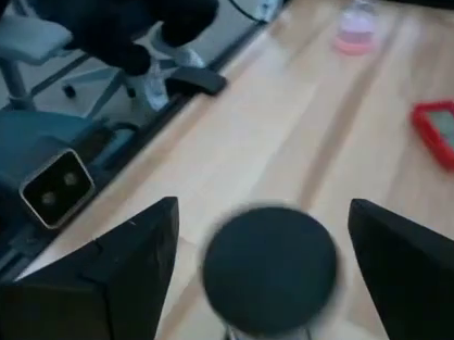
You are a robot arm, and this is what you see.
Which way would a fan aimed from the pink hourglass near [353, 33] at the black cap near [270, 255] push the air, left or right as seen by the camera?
Left
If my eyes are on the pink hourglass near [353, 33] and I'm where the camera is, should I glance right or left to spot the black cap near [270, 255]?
Left
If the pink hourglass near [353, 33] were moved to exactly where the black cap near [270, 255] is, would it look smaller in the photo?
No
